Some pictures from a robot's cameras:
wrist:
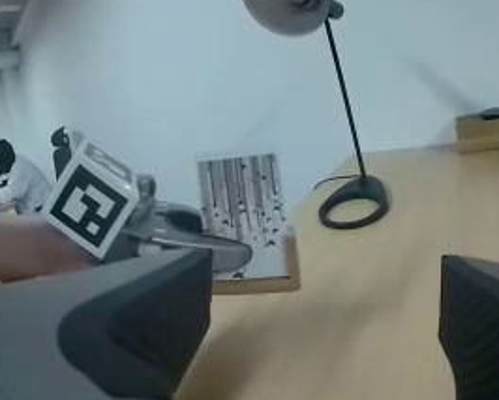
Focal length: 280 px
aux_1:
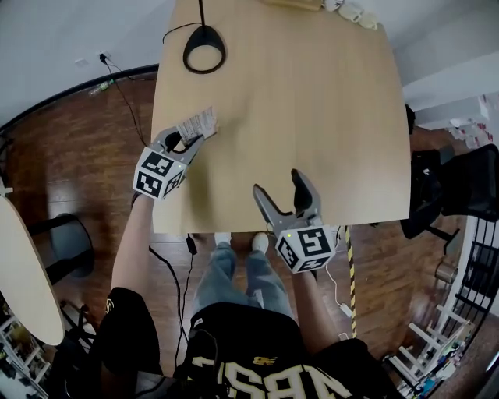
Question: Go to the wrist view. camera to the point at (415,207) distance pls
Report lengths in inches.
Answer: 19.3 inches

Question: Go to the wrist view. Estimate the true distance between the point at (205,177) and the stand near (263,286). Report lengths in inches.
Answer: 4.9 inches

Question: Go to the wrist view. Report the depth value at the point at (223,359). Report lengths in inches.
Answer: 13.4 inches

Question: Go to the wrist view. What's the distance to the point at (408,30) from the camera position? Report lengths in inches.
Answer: 25.2 inches

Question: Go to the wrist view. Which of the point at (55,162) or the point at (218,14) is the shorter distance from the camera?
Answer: The point at (218,14)

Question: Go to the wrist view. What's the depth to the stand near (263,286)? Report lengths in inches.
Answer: 11.7 inches

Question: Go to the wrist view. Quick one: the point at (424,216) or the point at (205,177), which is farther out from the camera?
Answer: The point at (424,216)

